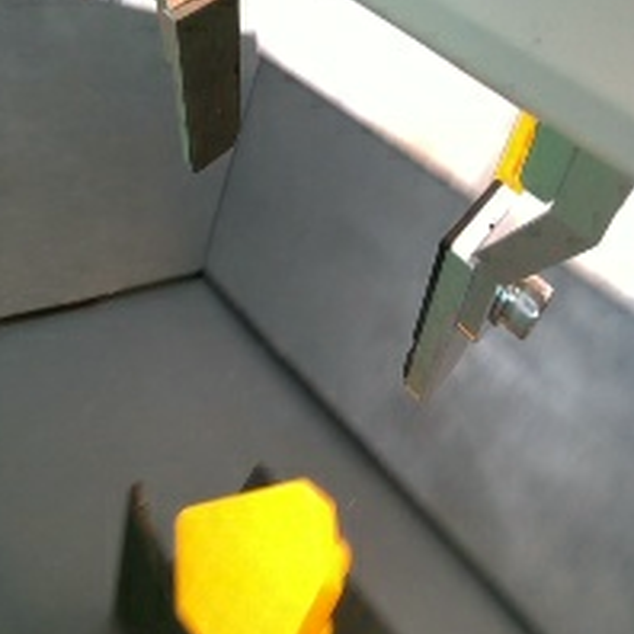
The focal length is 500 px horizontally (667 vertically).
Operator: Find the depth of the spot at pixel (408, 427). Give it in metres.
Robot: 0.418 m
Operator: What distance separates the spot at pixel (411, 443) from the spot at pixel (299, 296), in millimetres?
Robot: 148 mm
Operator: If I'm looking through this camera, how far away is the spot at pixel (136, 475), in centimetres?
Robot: 32.6 cm
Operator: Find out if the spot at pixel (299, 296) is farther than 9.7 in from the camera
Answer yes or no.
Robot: Yes
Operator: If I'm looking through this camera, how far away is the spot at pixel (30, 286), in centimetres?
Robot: 38.4 cm
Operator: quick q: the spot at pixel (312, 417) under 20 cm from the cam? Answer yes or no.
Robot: No
